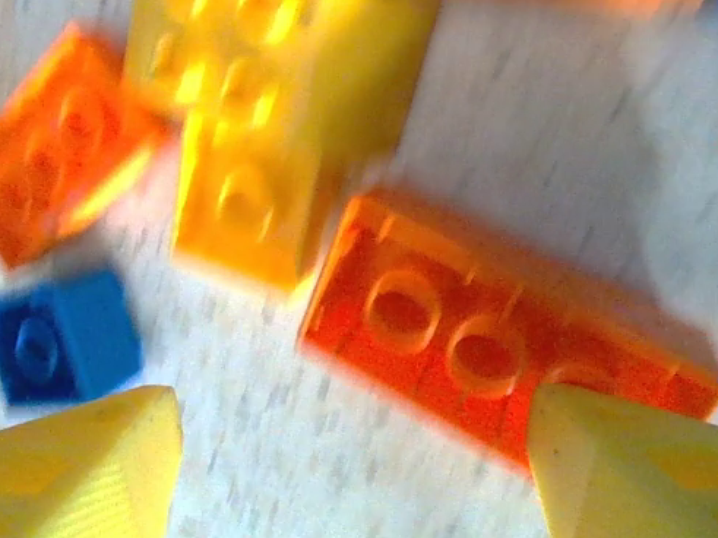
Prompt: Compared with the spot now at the image centre, does the blue brick at 60,338 slip out of the picture earlier or later when the camera turns right?
1. later
2. earlier
Response: 2

Prompt: An arrow drawn on the photo from the orange lego at 445,312 to the blue brick at 60,338 points which way horizontally, right or left?
1. right
2. left
Response: 2

